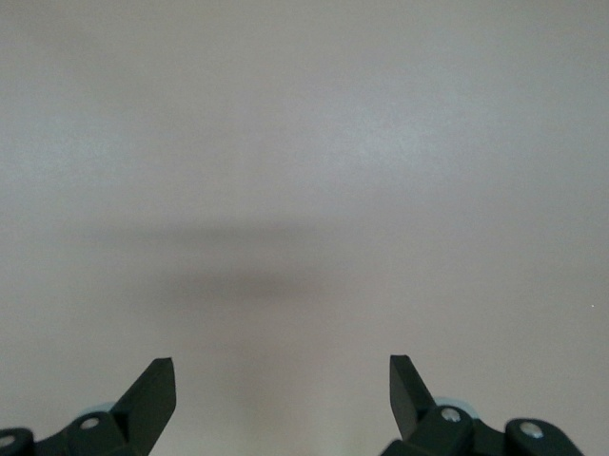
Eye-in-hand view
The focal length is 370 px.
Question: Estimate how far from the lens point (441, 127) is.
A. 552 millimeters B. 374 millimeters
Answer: A

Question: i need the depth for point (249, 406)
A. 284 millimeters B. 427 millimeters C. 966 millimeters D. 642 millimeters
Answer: D

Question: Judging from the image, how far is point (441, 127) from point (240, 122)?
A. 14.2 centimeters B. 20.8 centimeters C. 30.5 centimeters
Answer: C

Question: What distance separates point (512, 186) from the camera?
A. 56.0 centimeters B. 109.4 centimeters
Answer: A

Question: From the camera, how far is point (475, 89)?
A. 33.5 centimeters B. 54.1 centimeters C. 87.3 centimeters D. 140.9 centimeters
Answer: B

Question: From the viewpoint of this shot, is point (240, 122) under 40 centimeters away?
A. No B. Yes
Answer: A

